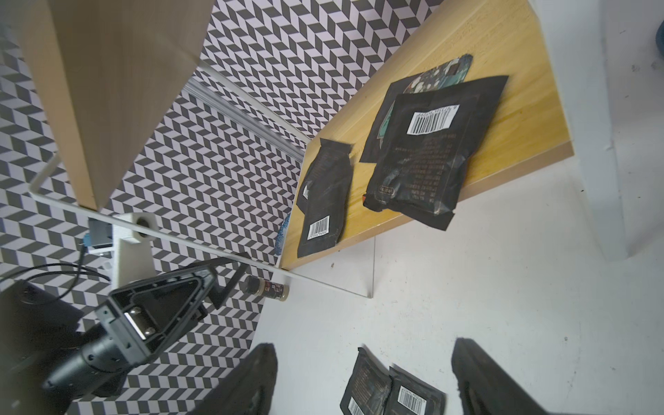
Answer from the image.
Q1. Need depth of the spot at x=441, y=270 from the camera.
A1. Roughly 29.3 cm.

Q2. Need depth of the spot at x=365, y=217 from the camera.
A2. Roughly 18.2 cm.

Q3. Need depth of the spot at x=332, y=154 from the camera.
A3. Roughly 25.2 cm.

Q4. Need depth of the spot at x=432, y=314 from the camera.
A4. Roughly 28.2 cm.

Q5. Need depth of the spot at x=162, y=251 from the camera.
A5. Roughly 60.9 cm.

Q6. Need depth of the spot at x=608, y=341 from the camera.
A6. Roughly 17.3 cm.

